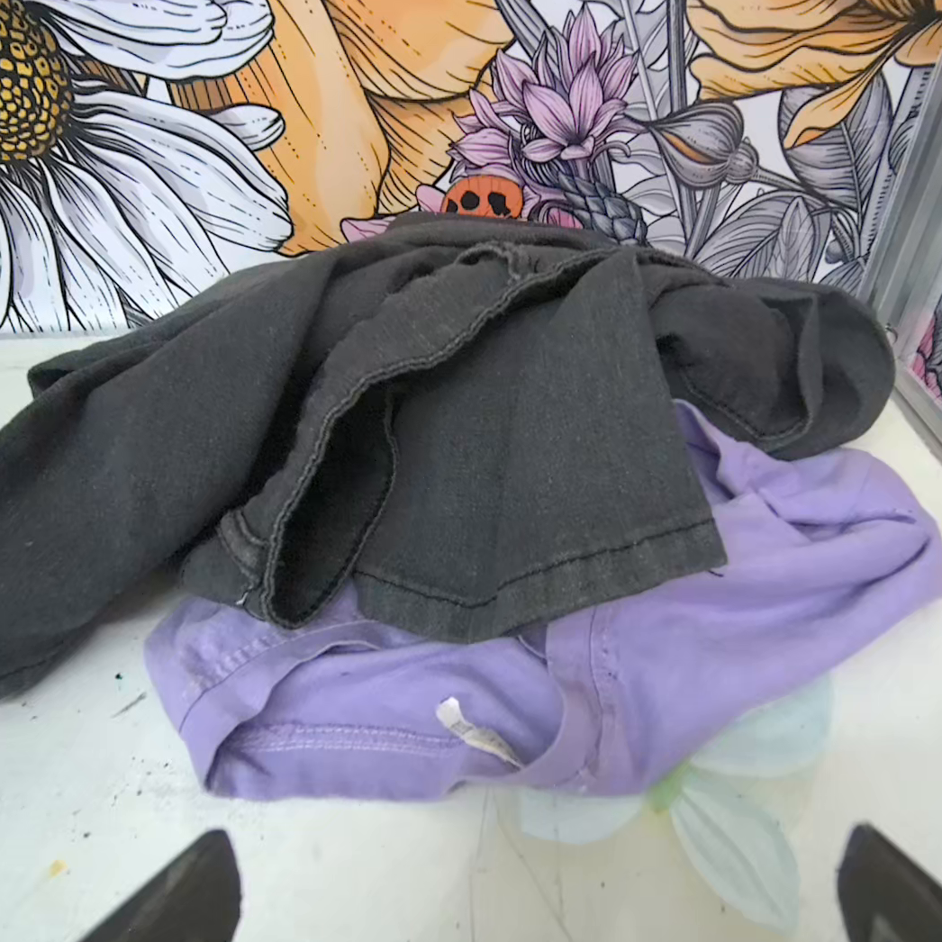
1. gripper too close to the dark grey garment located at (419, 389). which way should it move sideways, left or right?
Right.
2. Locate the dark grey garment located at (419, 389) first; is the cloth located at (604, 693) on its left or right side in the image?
Right.
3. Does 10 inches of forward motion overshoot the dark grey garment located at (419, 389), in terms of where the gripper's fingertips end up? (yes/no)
Yes.
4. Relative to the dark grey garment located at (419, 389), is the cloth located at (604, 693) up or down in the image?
Down.
